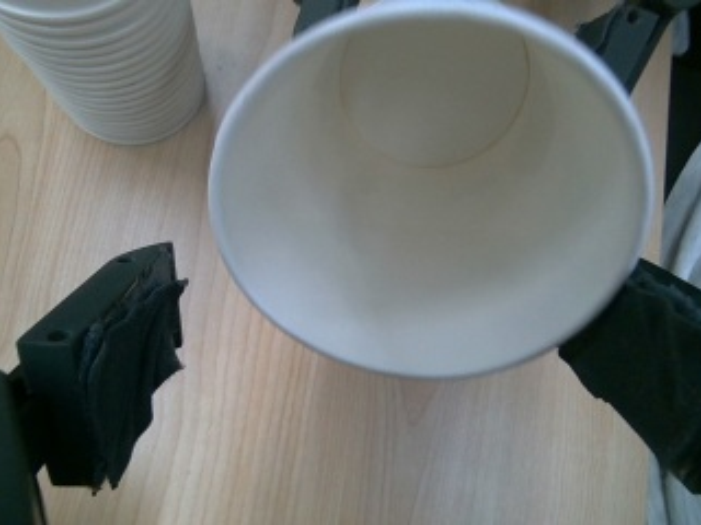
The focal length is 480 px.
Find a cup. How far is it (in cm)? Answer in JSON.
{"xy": [432, 187], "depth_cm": 13.7}
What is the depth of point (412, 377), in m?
0.10
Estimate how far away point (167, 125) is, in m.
0.23
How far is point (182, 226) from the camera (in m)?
0.23
